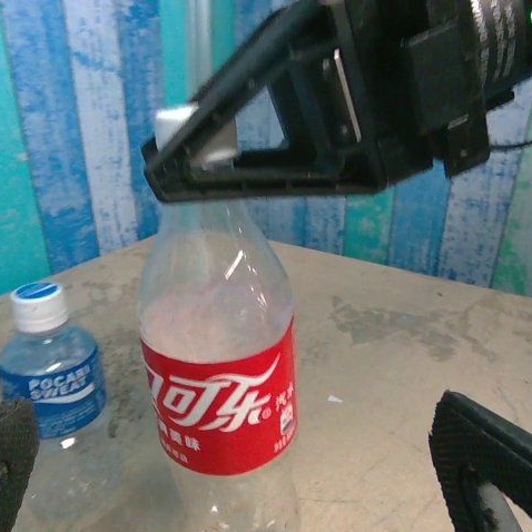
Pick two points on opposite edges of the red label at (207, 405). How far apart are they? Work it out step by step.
Real span: about 6.3 cm
Edges: (156, 412), (294, 394)
Span in the image = sqrt((294 - 156)^2 + (412 - 394)^2) = 139 px
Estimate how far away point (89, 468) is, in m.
0.296
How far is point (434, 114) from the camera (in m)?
0.128
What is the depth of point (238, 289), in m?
0.172
